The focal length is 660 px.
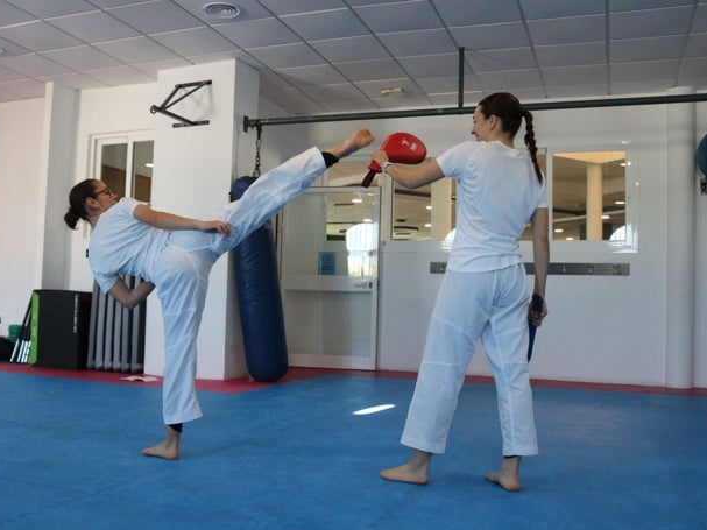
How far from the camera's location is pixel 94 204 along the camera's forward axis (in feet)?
10.4

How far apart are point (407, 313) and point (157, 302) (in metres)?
2.59

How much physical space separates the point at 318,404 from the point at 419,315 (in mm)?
2651

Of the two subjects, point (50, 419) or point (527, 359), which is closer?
point (527, 359)

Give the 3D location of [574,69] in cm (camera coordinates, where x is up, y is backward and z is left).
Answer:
(179, -609, -202)

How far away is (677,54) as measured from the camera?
5651 mm

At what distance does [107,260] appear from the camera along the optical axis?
3075 millimetres

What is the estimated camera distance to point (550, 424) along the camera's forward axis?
411 cm

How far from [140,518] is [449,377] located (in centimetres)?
122

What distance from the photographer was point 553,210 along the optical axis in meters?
6.85

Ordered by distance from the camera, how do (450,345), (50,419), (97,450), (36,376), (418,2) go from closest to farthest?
(450,345) < (97,450) < (50,419) < (418,2) < (36,376)

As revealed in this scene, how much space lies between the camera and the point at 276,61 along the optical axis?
6.07 m

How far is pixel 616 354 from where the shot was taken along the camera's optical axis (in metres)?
6.49

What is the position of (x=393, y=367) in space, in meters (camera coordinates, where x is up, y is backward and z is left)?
(-1.11, -7.18, -0.43)

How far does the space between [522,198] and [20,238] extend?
21.6 feet

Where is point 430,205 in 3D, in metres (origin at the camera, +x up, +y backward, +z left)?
(0.65, -7.23, -0.83)

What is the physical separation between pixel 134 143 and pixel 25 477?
508cm

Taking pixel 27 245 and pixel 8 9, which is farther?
pixel 27 245

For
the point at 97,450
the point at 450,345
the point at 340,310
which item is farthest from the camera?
the point at 340,310

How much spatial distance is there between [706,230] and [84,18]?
229 inches

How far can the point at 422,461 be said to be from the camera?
2670 millimetres

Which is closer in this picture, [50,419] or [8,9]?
[50,419]

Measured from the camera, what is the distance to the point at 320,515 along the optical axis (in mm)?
2257
